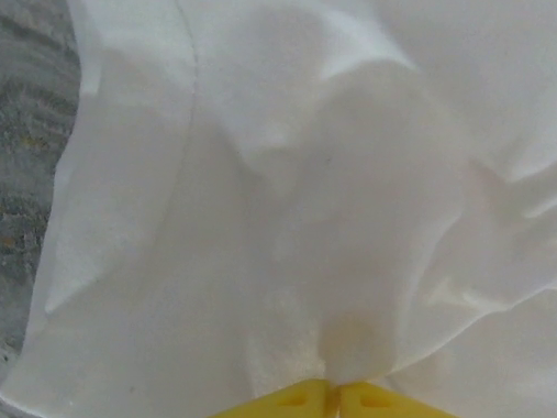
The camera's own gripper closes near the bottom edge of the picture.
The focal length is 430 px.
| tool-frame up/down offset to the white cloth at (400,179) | Up: 0.04 metres. |
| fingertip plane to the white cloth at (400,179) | 0.03 metres. |
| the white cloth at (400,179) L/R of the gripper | Right. |
